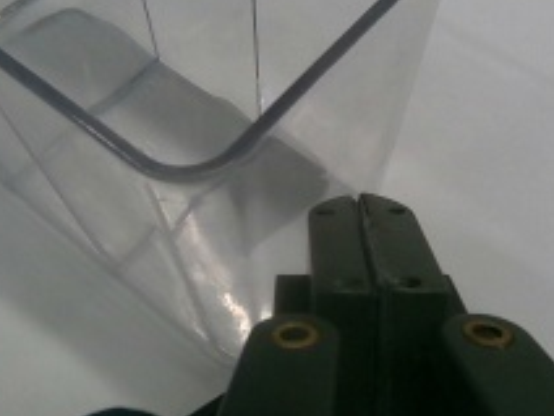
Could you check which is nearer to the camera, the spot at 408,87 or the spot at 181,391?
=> the spot at 181,391
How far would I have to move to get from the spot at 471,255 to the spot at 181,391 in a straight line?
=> 3 inches
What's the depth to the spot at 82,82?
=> 7 inches
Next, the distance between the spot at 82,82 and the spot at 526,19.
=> 6 inches
